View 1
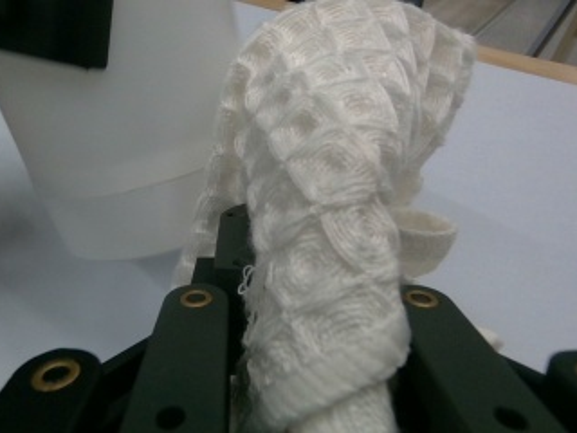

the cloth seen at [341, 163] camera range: 3 in
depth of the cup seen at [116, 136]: 4 in
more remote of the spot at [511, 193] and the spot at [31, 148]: The spot at [511, 193]
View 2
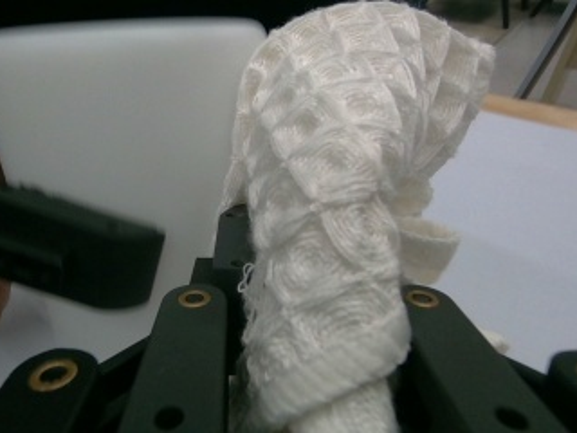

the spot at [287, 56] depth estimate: 3 in
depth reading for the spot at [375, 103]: 3 in
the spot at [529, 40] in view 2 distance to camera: 100 in
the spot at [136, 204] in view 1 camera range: 5 in
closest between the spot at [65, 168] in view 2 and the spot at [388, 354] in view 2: The spot at [388, 354] in view 2
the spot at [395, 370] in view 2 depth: 3 in
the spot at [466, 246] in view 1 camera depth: 8 in
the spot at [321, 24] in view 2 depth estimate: 3 in
